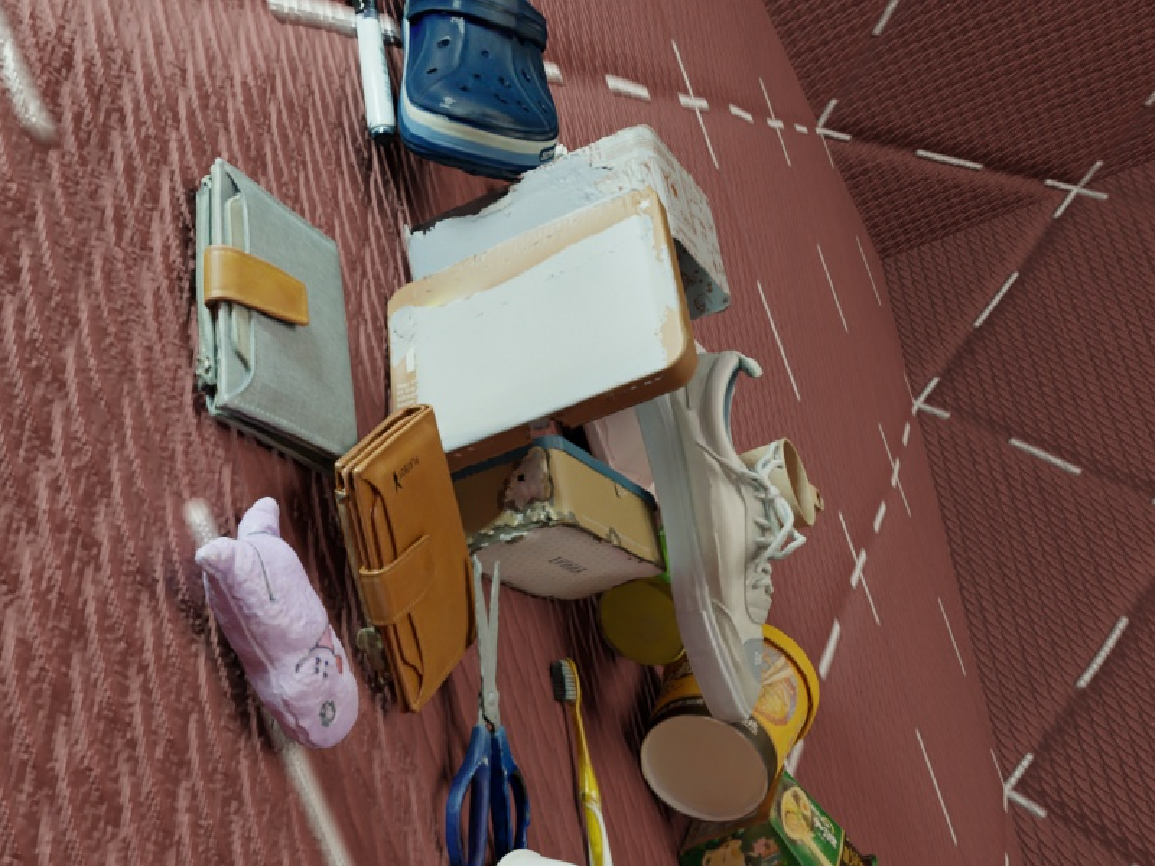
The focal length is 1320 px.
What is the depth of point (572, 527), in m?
0.790
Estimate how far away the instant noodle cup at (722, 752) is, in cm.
96.1
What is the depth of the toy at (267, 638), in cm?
56.6
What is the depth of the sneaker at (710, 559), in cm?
86.1
